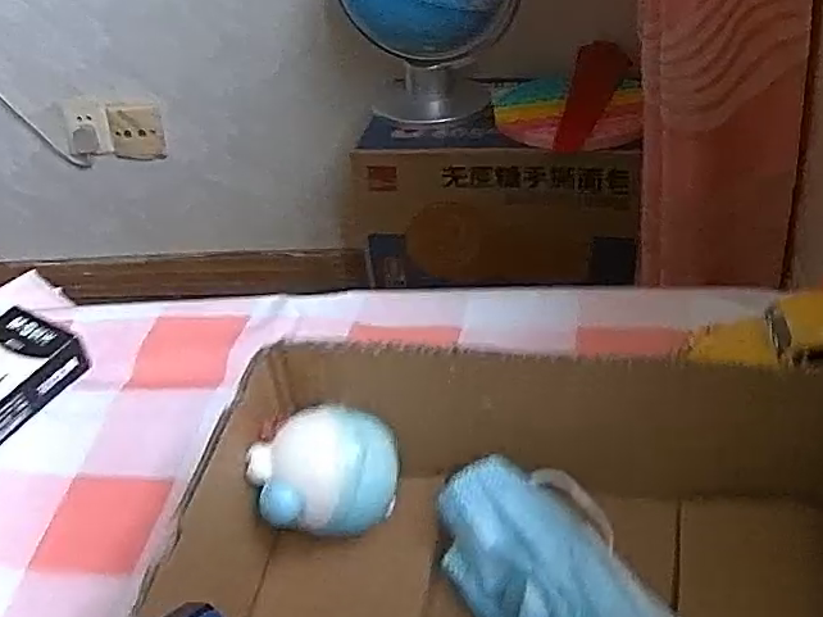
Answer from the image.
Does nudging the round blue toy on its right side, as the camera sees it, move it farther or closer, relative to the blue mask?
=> Farther
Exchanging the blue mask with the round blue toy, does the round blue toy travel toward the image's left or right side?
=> Right
